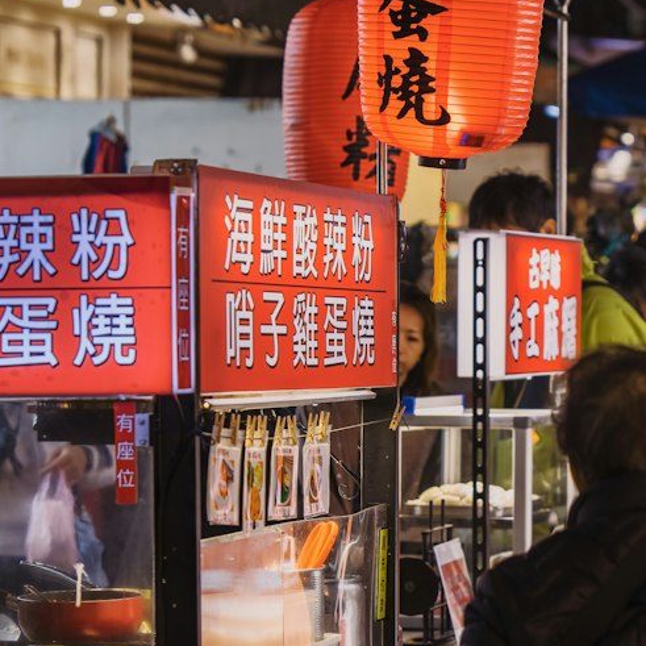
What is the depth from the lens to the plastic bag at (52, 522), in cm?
597.7
